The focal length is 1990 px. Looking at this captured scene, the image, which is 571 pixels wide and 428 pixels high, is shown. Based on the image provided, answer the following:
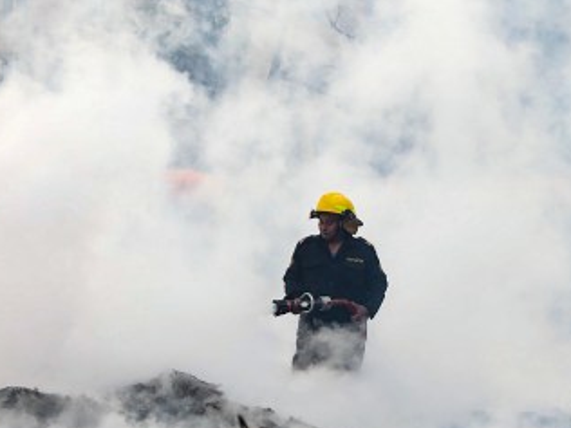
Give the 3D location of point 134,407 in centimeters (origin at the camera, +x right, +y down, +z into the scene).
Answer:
(-88, 113, 1165)

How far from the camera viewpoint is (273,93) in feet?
87.1

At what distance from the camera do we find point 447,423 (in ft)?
42.8

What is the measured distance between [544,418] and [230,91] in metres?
14.4

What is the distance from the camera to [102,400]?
39.0 feet

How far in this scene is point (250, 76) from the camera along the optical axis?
90.9ft

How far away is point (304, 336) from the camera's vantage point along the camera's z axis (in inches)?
489

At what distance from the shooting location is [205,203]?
23230 millimetres

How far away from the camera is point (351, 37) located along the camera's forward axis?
26.8 metres

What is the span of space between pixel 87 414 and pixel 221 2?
20.6 meters

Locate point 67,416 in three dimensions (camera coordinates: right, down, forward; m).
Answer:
(-1.22, 1.13, 11.22)

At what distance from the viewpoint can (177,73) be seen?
27872 millimetres

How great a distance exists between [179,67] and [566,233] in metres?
8.08

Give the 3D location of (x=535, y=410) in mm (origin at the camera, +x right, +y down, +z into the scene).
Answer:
(1798, 1416, 14239)

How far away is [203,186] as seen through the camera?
2364cm

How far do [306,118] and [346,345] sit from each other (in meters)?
13.2
